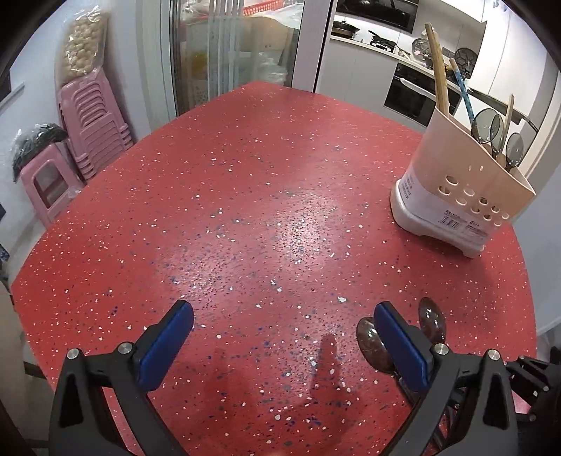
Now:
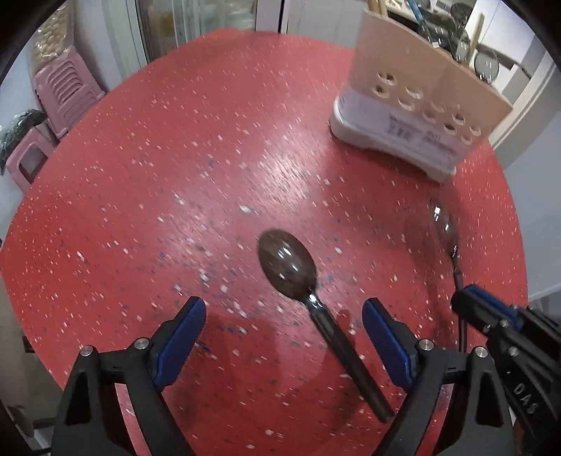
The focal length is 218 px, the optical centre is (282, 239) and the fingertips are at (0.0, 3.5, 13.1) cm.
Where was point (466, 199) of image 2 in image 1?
[490, 269]
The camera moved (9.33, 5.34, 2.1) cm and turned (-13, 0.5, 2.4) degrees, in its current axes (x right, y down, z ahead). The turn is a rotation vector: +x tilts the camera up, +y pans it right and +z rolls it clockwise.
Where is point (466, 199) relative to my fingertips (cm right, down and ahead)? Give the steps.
Match in image 1: (490, 269)
Lens distortion: too large to triangulate
Depth by eye ~ 18.5 cm
Right of the camera ~ 22.0 cm
Down from the camera ~ -4.7 cm
From the fingertips = (right, down, depth) - fingertips = (22.0, -4.7, 18.5) - (0.0, 3.5, 13.1) = (22.0, -8.2, 5.4) cm
If I closed now, would that point be between the fingertips? no
